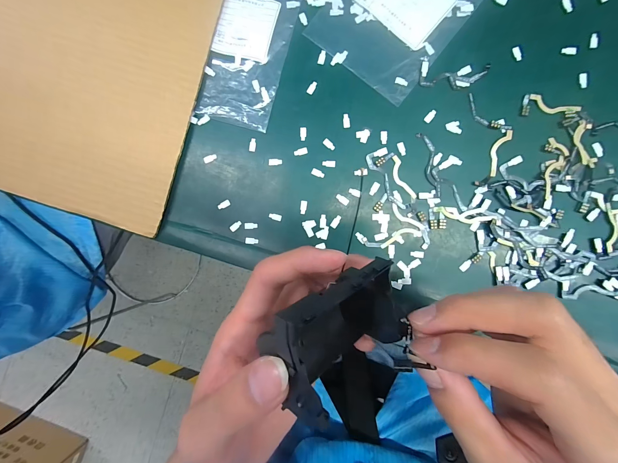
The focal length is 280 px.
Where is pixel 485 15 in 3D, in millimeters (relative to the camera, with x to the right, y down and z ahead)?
(140, -171, 220)

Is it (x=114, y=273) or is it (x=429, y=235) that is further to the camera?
(x=114, y=273)

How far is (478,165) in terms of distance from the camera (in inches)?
8.82

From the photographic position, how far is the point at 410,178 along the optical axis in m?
0.226

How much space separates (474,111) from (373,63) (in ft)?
0.293

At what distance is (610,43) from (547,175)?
0.111 m

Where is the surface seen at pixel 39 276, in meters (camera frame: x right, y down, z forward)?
(-0.379, 0.063, 0.390)

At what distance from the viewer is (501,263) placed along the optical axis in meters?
0.222

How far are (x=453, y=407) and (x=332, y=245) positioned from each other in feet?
0.440

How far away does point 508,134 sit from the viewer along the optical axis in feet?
0.719

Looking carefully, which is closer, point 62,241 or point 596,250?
point 596,250

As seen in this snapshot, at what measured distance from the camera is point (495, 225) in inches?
8.64

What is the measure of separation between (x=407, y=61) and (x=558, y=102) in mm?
122

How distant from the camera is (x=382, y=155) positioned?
0.739ft

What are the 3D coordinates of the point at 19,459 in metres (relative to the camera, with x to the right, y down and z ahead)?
(-0.848, 0.671, 0.814)

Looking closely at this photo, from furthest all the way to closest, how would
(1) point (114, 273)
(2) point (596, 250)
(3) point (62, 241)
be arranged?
(1) point (114, 273)
(3) point (62, 241)
(2) point (596, 250)

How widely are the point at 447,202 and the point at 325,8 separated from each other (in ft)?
0.617

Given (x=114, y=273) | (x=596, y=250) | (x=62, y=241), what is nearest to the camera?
(x=596, y=250)

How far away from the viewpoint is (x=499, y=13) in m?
0.219

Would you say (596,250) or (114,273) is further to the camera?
(114,273)

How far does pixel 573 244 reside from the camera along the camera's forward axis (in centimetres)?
21.5

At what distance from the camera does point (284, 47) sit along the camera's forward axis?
0.230 metres
